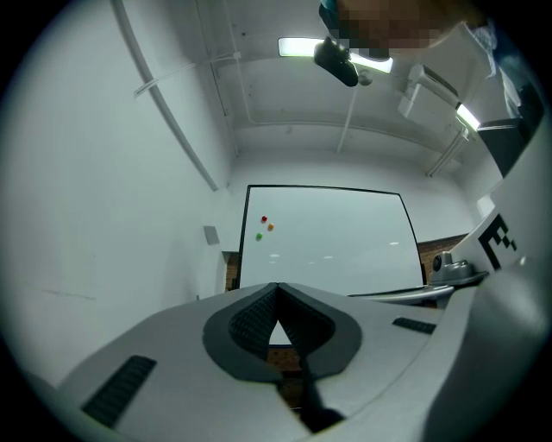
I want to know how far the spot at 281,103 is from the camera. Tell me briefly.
From where the picture was taken, the spot at 281,103 is about 1426 mm away.

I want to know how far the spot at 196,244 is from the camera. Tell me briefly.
From where the picture was taken, the spot at 196,244 is about 1121 mm away.

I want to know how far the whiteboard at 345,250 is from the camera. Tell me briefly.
From where the picture was taken, the whiteboard at 345,250 is about 639 mm away.

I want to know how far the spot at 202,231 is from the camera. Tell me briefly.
From where the picture was taken, the spot at 202,231 is about 1232 mm away.

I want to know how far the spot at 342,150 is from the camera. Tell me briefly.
From where the picture was taken, the spot at 342,150 is about 1918 mm away.

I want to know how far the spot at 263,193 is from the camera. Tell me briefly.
From where the picture was taken, the spot at 263,193 is about 785 mm away.

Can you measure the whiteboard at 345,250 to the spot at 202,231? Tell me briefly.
The real-world distance between the whiteboard at 345,250 and the spot at 202,231 is approximately 1278 mm.

